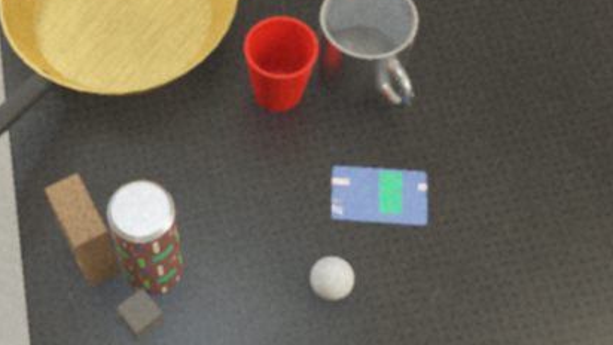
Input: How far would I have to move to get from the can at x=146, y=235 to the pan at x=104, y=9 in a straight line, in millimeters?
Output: 338 millimeters.
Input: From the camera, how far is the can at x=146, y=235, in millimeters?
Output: 737 millimeters.
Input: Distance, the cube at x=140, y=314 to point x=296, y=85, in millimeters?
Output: 255 millimeters.
